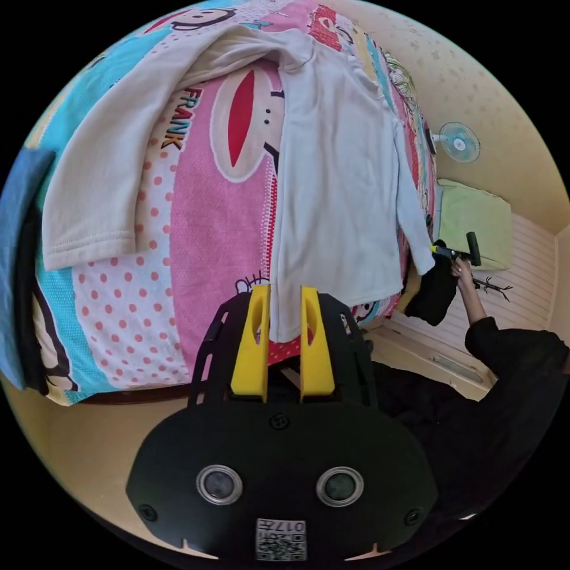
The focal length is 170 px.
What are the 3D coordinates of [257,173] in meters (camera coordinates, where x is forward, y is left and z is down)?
(0.155, 0.034, -0.129)

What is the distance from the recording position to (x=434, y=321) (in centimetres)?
61.2

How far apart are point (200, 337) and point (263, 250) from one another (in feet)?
0.400

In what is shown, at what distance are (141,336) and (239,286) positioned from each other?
121mm

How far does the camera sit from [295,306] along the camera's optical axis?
9.22 inches

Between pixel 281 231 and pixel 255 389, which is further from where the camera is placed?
pixel 281 231

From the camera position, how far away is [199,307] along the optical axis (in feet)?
0.520

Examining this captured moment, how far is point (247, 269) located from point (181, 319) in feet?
0.293

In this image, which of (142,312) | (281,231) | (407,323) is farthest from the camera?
(407,323)

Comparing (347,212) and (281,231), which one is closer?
(281,231)

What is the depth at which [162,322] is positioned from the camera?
0.137m

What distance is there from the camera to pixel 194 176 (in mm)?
120

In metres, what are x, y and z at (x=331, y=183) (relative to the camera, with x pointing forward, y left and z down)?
(0.213, -0.064, -0.160)

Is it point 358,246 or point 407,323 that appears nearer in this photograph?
point 358,246

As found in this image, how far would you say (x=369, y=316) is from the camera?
464mm

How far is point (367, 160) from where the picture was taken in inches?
9.73

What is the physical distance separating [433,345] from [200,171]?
2867mm

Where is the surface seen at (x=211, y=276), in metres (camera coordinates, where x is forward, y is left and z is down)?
(0.160, 0.079, -0.015)

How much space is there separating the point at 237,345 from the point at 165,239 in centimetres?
12.2

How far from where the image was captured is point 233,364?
2.74 inches

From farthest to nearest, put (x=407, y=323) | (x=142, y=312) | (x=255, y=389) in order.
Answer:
(x=407, y=323) > (x=142, y=312) > (x=255, y=389)

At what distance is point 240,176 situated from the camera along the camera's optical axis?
0.146m
